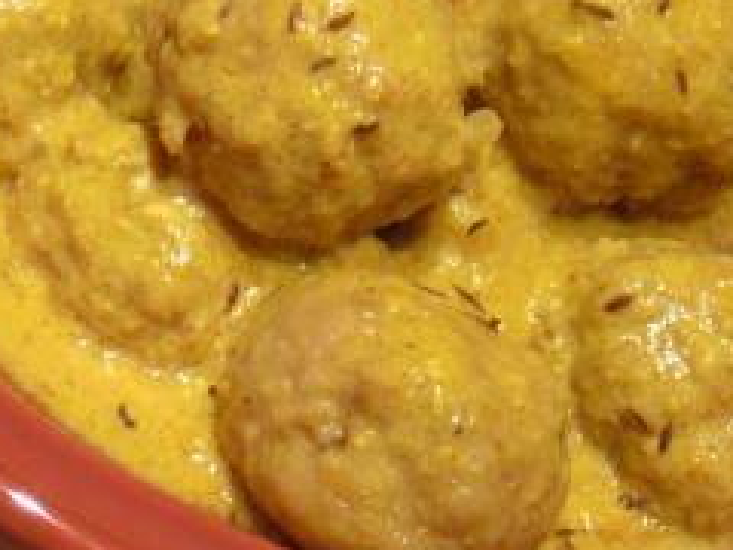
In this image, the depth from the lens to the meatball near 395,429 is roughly 38.5 centimeters.
